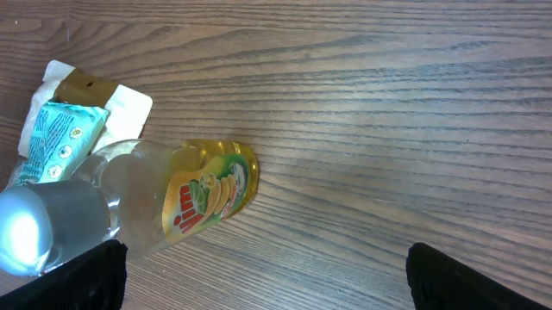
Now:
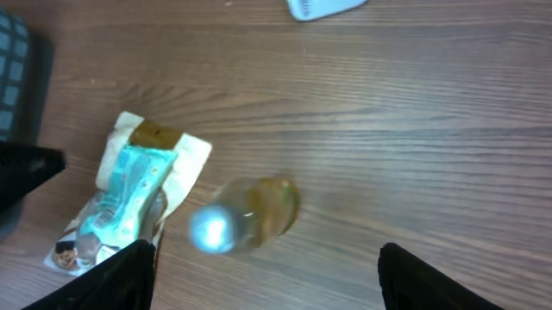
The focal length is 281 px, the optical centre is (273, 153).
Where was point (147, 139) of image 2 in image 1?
[75, 93]
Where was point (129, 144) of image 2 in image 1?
[54, 100]
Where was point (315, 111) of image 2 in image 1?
[281, 45]
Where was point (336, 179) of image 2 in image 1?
[310, 141]
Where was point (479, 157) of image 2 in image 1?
[525, 104]
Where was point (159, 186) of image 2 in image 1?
[88, 152]
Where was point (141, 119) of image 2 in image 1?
[72, 68]
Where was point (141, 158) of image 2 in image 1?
[61, 118]
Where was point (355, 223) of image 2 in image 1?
[334, 201]
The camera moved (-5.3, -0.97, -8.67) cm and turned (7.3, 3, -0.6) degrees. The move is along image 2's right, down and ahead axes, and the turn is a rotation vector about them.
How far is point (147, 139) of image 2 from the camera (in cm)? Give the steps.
Same point in image 1: (75, 93)
Lens distortion: small
Without the rotation = (75, 93) rotated by (-7.3, -3, 0.6) degrees = (57, 126)
Shift in x = 57 - 147 = -90 px
Pixels from centre = 57 - 273 = -216 px
Depth = (focal length * move right - pixels from centre * move ahead) / shift = (281 * (-5.3) - (-216) * (-8.67)) / (-90) = (-1489.3 - 1872.72) / (-90) = -3362.02 / (-90) = 37.4 cm
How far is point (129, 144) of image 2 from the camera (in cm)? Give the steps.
Same point in image 1: (54, 100)
Lens distortion: small
Without the rotation = (54, 100) rotated by (-7.3, -3, 0.6) degrees = (34, 133)
Shift in x = 34 - 129 = -95 px
Pixels from centre = 34 - 273 = -239 px
Depth = (focal length * move right - pixels from centre * move ahead) / shift = (281 * (-5.3) - (-239) * (-8.67)) / (-95) = (-1489.3 - 2072.13) / (-95) = -3561.43 / (-95) = 37.5 cm
